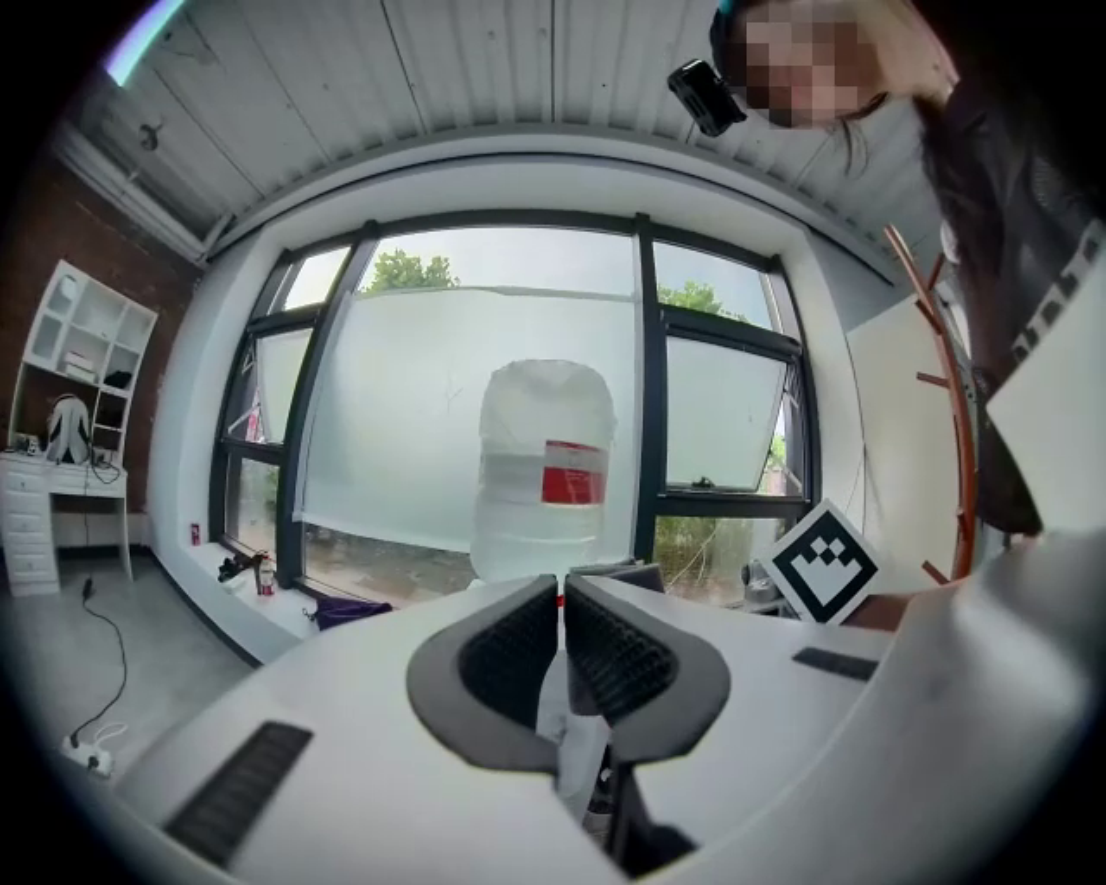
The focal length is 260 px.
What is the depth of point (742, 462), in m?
1.065
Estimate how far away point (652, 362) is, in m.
1.026
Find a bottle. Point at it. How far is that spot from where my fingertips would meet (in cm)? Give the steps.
Where the fingertips would meet: at (572, 565), depth ≈ 11.0 cm
Bottle: at (546, 415), depth ≈ 42.6 cm
Ahead = object depth - fingertip depth = 42.6 - 11.0 = 31.6 cm
Right of the fingertips ≈ -2.1 cm
Down from the fingertips ≈ -10.3 cm
Distance = √(ahead² + right² + down²) = √(31.6² + (-2.1)² + (-10.3)²) = 33.3 cm
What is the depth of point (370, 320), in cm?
116.3
